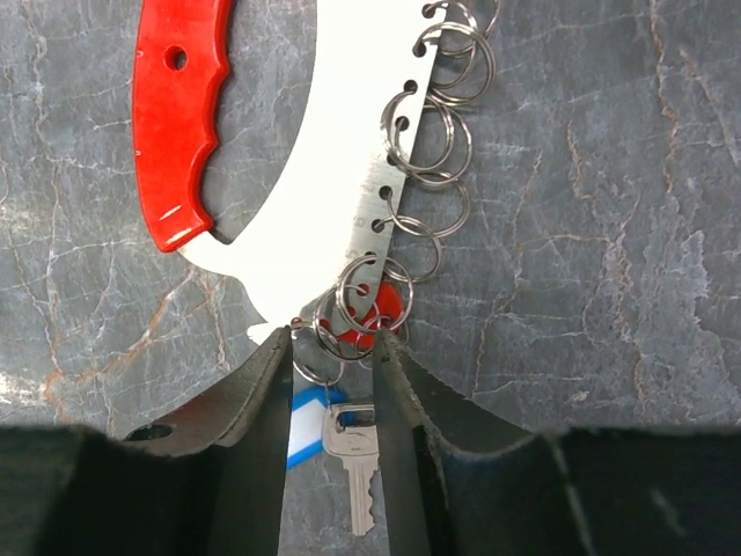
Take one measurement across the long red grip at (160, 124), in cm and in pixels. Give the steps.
Real size ~ 2.6 cm
Opposite edges: (132, 123), (214, 126)
Apparent size = sqrt((214 - 132)**2 + (126 - 123)**2) = 82 px
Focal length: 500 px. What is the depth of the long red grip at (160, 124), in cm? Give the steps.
Depth = focal length * real size / apparent size = 500 * 2.6 / 82 = 15.9 cm
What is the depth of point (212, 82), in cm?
14.9
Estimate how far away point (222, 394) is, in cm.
9.3
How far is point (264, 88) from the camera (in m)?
0.15
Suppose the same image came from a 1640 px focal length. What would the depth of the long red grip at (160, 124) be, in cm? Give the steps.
Depth = focal length * real size / apparent size = 1640 * 2.6 / 82 = 52.0 cm
